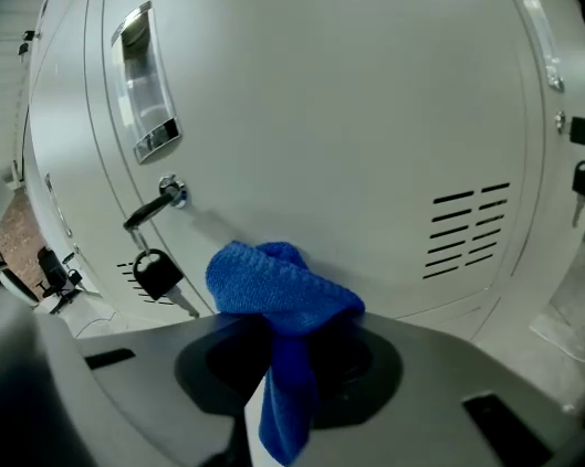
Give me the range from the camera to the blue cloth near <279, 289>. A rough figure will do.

Looks like 8 centimeters.

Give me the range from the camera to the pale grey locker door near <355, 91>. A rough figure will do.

Looks like 5 centimeters.

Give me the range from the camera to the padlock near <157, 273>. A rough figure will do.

Looks like 7 centimeters.

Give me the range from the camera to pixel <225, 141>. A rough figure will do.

Looks like 7 centimeters.

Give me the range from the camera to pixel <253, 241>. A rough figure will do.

Looks like 9 centimeters.

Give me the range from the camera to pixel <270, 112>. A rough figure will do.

Looks like 6 centimeters.

